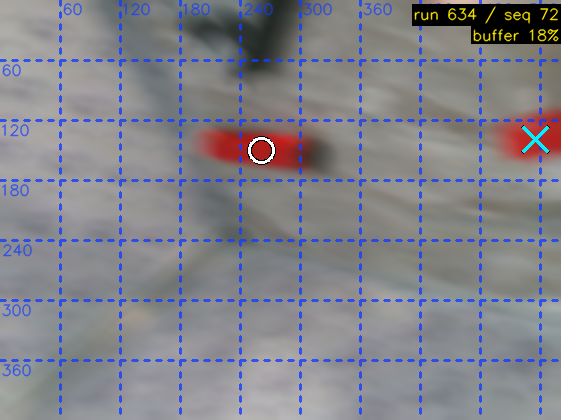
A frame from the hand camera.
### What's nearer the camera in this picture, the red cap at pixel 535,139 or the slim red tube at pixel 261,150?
The red cap

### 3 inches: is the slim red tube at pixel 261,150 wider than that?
No

